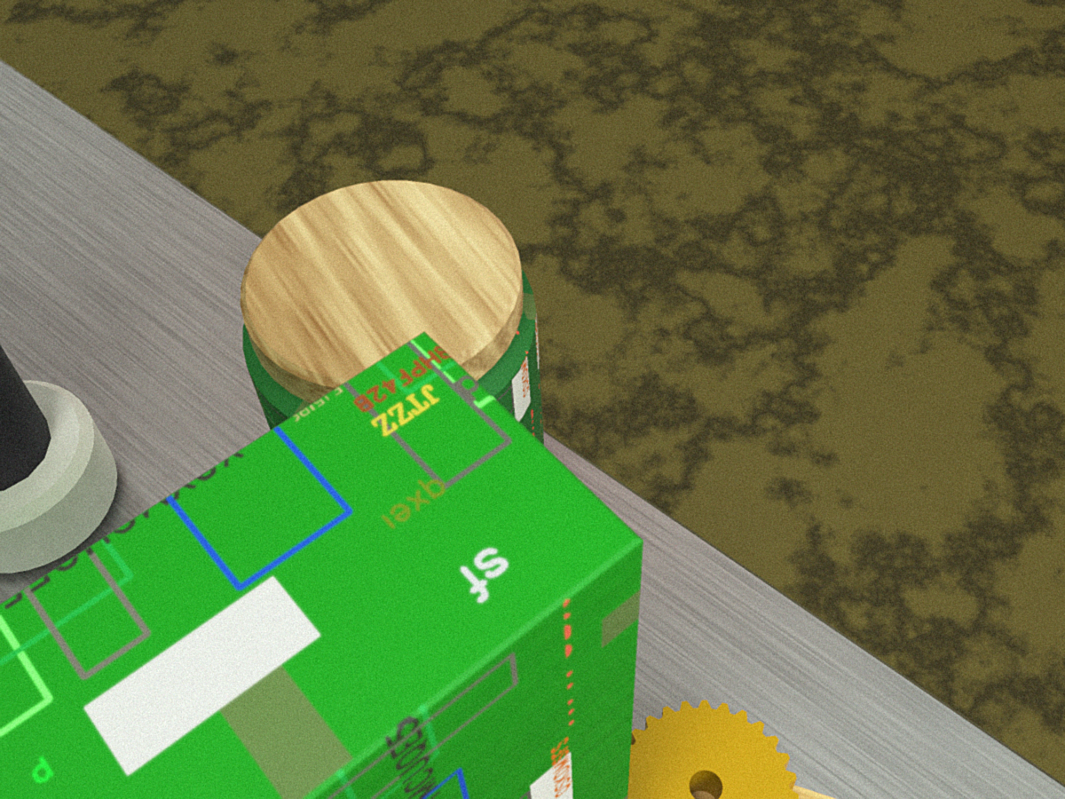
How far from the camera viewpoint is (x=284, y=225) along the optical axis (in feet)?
1.19

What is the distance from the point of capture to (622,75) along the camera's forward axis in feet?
5.70

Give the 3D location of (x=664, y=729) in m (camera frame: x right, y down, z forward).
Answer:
(0.042, 0.104, 0.385)

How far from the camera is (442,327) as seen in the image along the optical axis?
33.7 cm

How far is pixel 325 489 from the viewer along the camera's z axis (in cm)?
20.7

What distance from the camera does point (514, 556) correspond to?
197 mm

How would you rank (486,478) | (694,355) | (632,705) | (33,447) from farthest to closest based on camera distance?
(694,355) → (33,447) → (632,705) → (486,478)

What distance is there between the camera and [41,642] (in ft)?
0.63

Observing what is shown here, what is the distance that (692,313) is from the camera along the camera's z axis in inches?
57.69

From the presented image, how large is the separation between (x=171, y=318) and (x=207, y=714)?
36.5 cm

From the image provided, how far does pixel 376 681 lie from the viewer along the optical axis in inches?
7.30

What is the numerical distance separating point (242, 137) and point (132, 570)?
5.182 ft

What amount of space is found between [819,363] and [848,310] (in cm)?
9.2

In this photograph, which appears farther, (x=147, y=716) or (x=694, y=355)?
(x=694, y=355)

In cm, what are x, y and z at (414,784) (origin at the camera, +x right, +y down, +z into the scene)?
(-1.9, 6.3, 19.9)

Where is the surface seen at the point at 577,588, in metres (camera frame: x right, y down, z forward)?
(0.007, 0.030, 0.194)

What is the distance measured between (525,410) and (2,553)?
0.670ft

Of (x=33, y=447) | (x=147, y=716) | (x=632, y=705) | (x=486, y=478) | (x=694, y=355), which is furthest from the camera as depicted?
(x=694, y=355)

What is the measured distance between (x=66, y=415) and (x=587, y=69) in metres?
1.41

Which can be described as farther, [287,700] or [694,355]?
[694,355]

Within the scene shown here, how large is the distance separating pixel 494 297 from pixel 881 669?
190mm

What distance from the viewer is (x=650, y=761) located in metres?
0.38
